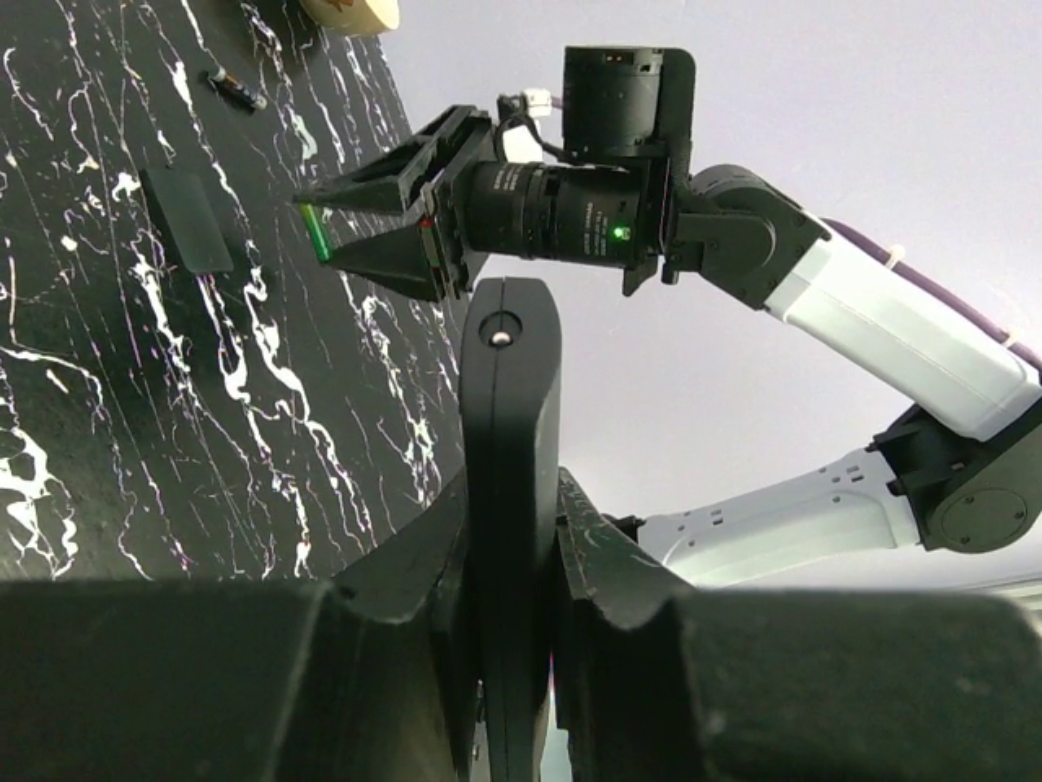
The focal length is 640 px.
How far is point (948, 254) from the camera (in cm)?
69.9
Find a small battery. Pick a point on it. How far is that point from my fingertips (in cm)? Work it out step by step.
Where the fingertips would meet: at (515, 479), depth: about 14.9 cm
Small battery: at (222, 80), depth: about 40.0 cm
Forward = object depth - fingertip depth = 40.0 - 14.9 = 25.1 cm
Right of the fingertips: about -19.0 cm
Down from the fingertips: about -22.1 cm
Distance = sqrt(forward^2 + right^2 + down^2) = sqrt(25.1^2 + (-19.0)^2 + (-22.1)^2) = 38.5 cm
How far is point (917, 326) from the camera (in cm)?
37.5
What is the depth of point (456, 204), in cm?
36.6
